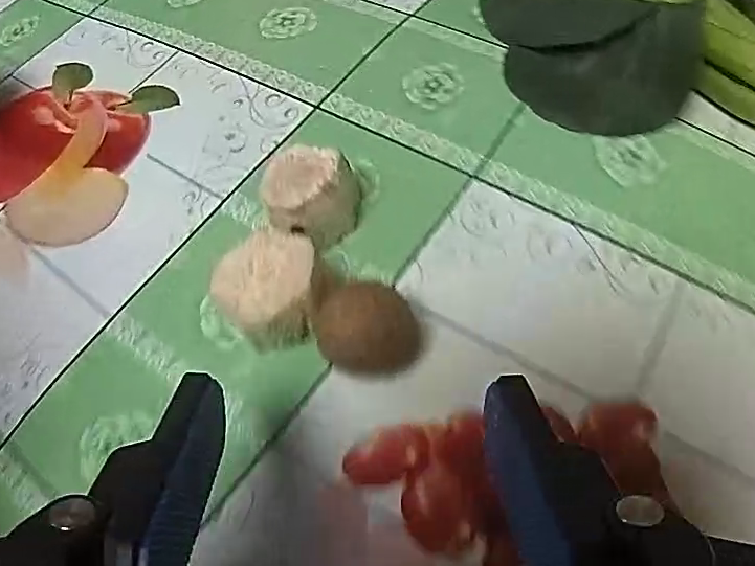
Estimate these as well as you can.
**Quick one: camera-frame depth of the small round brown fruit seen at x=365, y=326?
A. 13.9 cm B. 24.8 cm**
A

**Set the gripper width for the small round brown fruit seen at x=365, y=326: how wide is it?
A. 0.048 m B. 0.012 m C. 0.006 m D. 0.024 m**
D

